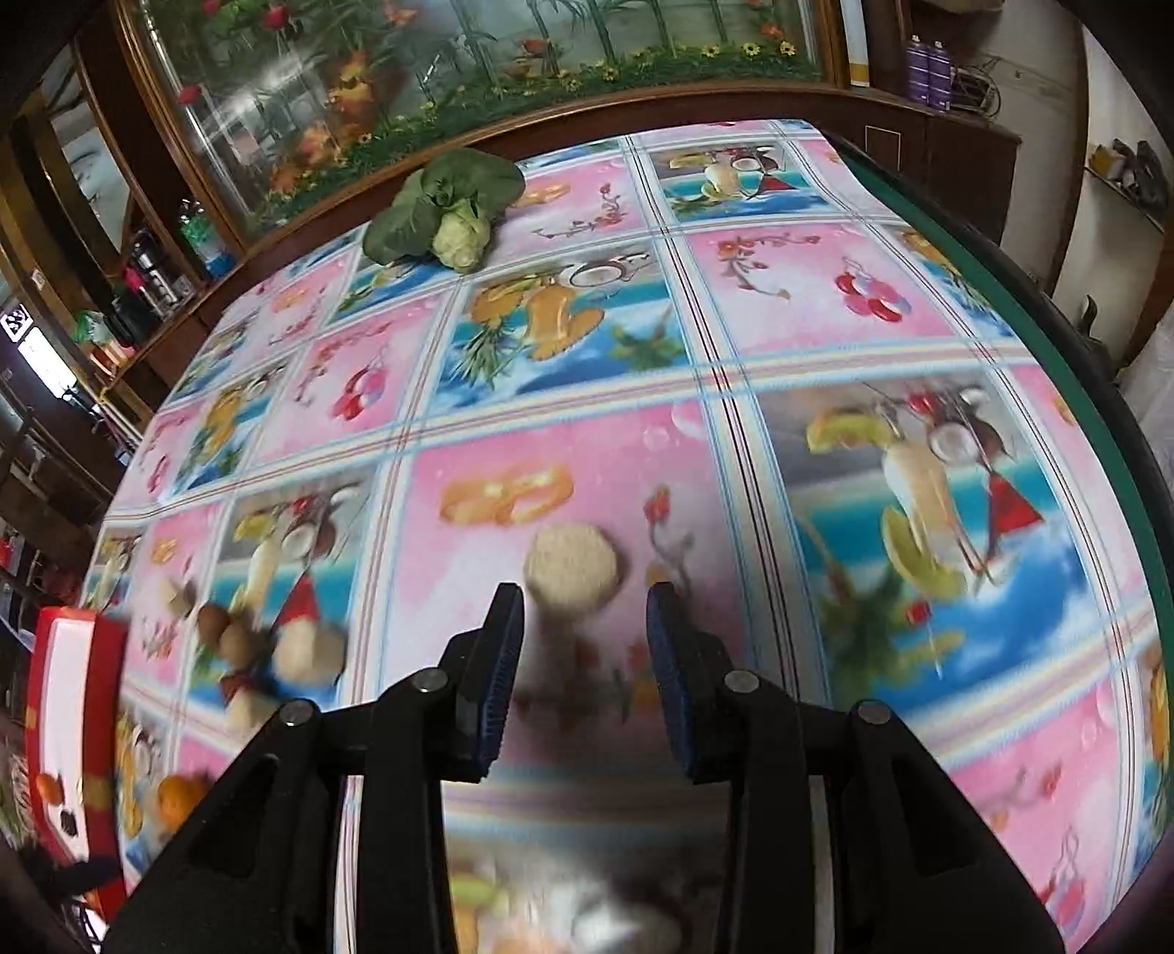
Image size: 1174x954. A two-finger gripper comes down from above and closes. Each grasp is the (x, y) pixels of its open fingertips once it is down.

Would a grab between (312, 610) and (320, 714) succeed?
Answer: Yes

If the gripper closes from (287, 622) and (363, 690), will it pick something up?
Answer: Yes

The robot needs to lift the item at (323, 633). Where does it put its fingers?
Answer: [[302, 713], [335, 601]]

